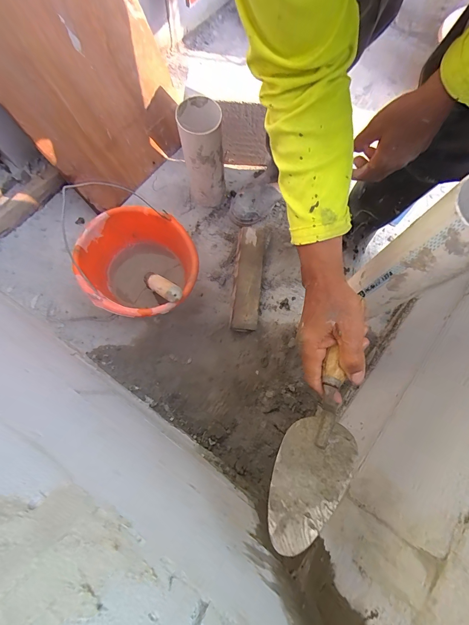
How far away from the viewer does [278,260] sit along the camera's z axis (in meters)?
0.79

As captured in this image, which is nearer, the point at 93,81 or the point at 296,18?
the point at 296,18

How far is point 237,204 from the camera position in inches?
30.83

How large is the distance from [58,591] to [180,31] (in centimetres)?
124.1

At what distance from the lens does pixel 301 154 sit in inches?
12.20

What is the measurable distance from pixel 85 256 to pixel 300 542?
61.5 cm

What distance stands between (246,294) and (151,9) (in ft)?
2.60

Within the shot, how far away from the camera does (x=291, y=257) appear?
0.78 m

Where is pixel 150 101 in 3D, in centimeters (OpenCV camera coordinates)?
(-20.7, -52.0, 74.2)

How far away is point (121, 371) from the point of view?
0.70 m

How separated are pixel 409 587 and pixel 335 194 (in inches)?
14.24

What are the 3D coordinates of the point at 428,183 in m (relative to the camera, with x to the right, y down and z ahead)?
(0.321, -0.214, 0.500)

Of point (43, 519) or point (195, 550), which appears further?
point (195, 550)

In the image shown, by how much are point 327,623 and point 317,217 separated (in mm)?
408

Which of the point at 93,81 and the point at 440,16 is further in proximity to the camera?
the point at 440,16

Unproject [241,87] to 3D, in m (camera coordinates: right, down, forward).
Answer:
(0.025, -0.758, 1.015)

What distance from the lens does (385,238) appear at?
0.83 metres

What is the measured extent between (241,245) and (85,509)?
61.3cm

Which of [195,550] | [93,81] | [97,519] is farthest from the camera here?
[93,81]

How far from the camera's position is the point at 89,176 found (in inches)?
28.01

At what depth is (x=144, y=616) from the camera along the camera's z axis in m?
0.17

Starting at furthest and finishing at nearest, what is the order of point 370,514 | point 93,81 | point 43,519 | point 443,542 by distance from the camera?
point 93,81 > point 370,514 > point 443,542 > point 43,519

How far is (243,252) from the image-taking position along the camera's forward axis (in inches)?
28.68
